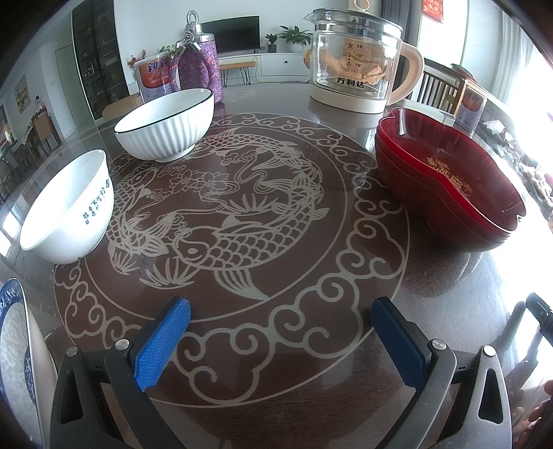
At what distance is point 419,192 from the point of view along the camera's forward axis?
12.6 centimetres

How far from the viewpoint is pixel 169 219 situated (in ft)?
0.505

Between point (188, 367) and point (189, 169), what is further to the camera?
point (189, 169)

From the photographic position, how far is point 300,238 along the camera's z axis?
5.64 inches

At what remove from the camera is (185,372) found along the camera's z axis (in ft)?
0.297

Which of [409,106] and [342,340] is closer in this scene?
[342,340]

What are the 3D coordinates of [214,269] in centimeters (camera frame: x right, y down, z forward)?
(-4.1, 2.0, 12.9)

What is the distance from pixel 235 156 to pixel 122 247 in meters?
0.136

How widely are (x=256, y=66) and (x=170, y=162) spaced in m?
2.595

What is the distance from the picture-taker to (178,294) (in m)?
0.118

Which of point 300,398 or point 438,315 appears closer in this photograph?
point 300,398

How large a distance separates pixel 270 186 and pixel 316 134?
0.112m

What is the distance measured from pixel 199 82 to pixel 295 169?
23.1 centimetres

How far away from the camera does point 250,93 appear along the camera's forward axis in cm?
34.5

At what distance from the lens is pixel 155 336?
7.1 centimetres

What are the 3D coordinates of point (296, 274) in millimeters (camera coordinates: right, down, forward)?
(10, 23, 128)

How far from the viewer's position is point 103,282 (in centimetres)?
11.8
